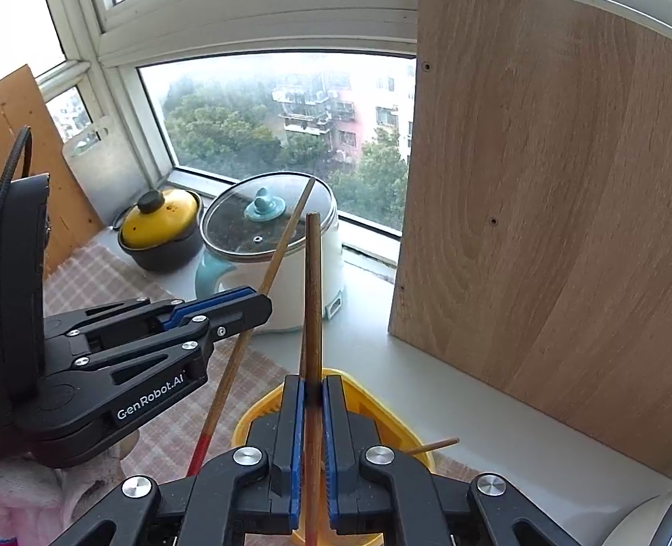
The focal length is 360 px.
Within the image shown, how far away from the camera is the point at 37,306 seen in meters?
0.092

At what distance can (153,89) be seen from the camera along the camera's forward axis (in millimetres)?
642

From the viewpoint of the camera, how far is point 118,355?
130 mm

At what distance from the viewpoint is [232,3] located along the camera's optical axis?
32.8 centimetres

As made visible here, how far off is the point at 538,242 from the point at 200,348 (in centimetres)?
27.8

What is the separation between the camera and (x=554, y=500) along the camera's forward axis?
0.287 meters

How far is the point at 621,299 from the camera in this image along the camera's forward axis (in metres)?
0.244

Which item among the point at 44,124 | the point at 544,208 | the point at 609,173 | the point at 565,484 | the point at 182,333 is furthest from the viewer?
the point at 44,124

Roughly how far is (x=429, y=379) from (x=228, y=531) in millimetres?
397

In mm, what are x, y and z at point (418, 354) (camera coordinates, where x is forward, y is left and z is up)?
(443, -106, -102)

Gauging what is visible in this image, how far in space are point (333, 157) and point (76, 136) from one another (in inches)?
22.01

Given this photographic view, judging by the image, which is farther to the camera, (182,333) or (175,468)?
(175,468)

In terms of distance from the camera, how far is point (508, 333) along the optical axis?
1.134 ft

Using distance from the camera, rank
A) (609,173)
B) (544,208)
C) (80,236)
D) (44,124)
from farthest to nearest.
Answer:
(80,236)
(44,124)
(544,208)
(609,173)

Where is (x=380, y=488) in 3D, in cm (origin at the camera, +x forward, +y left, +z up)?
(7.2, -1.1, -4.9)

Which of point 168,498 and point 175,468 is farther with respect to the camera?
point 175,468

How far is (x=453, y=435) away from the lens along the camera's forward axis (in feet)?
1.193

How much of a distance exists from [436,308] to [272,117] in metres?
0.389

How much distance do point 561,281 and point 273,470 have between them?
30.3 cm

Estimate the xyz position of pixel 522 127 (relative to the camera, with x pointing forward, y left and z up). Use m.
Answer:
(0.236, -0.146, 0.114)

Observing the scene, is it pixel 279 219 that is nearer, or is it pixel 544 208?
pixel 544 208

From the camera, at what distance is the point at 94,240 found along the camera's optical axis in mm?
682

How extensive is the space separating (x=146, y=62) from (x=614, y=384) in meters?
0.882
